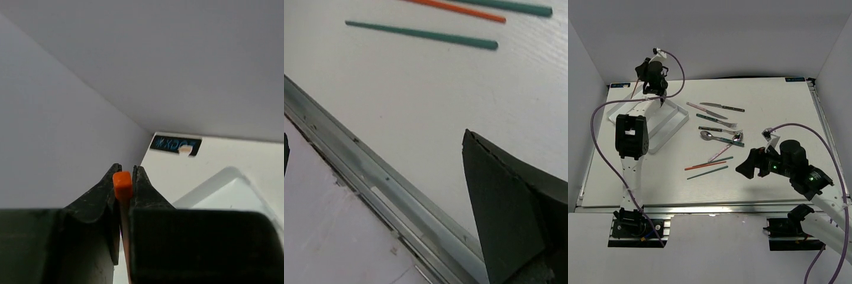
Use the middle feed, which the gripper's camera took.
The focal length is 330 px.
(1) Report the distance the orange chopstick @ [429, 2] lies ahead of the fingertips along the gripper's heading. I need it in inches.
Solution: That'd be 8.3in.
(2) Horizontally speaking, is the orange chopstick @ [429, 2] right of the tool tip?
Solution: Yes
